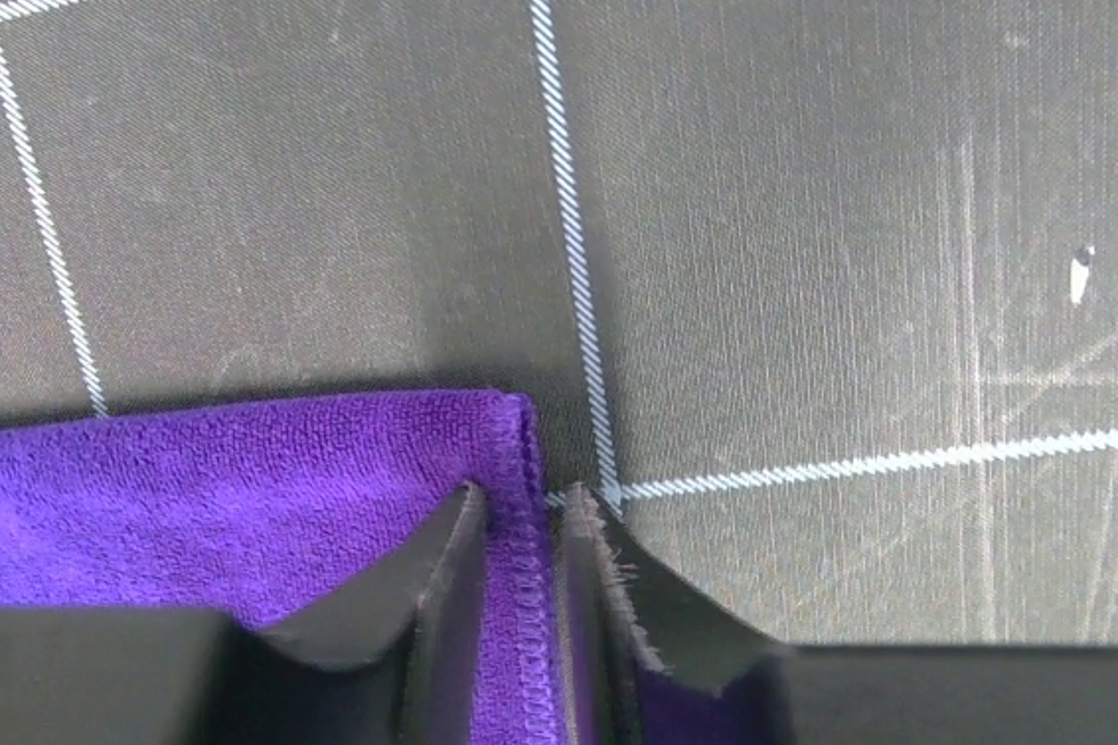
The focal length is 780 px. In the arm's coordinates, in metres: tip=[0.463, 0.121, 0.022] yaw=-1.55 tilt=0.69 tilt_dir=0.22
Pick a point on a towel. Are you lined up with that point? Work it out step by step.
Towel: pixel (200, 496)
Spot straight below the gripper: (521, 507)
Offset right in the image ≈ -0.066 m
Offset up in the image ≈ -0.001 m
Image right, in the arm's axes = (cos(yaw), sin(yaw)) = (cos(-1.55), sin(-1.55)) = (0.021, -1.000)
Image up, in the arm's axes = (-sin(yaw), cos(yaw)) = (1.000, 0.021)
Move = offset right × image right + offset up × image up = -0.066 × (0.021, -1.000) + (-0.001) × (1.000, 0.021) = (-0.002, 0.066) m
Target = tip + move = (0.463, 0.121) + (-0.002, 0.066) = (0.461, 0.187) m
Length of the move = √((-0.002)² + 0.066²) = 0.066 m
Lined up (within 0.02 m)? 0.066 ≥ 0.02, so no
